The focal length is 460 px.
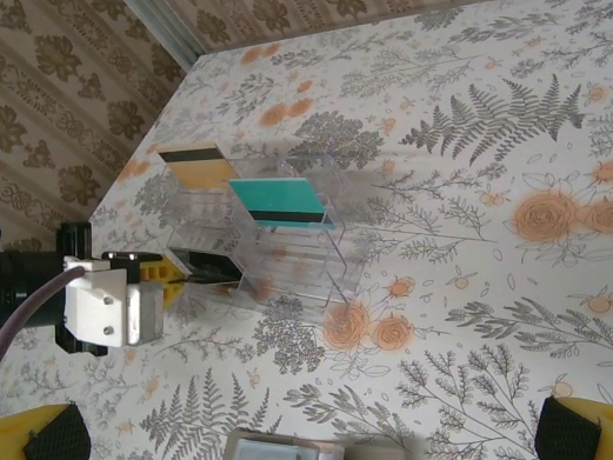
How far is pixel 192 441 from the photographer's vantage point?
38.8 cm

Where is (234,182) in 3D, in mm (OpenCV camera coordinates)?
(-60, -39, 390)

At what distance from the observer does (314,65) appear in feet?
2.022

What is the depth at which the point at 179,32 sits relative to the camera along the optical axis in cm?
83.2

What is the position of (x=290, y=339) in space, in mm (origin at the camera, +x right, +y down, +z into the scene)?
(-14, 95, 395)

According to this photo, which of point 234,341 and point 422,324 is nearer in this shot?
point 422,324

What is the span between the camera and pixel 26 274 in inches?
12.58

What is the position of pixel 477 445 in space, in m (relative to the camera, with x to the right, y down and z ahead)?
(0.107, 0.135, 0.280)

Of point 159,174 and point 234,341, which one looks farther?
point 159,174

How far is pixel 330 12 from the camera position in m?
0.671

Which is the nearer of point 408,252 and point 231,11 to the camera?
point 408,252

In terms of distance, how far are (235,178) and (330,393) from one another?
20.4 centimetres

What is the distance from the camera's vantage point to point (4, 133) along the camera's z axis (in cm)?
66.6

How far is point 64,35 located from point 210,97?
24.4 cm

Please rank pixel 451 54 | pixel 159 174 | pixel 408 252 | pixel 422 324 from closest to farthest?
pixel 422 324, pixel 408 252, pixel 451 54, pixel 159 174

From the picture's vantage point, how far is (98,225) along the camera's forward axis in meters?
0.682

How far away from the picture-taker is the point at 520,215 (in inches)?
13.76

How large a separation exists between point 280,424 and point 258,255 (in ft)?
0.556

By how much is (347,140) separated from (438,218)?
15.7 centimetres

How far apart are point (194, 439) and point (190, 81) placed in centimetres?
59.9

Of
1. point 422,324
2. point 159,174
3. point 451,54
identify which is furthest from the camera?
point 159,174

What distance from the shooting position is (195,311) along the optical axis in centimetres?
47.3

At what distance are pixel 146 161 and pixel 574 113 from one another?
0.575 m
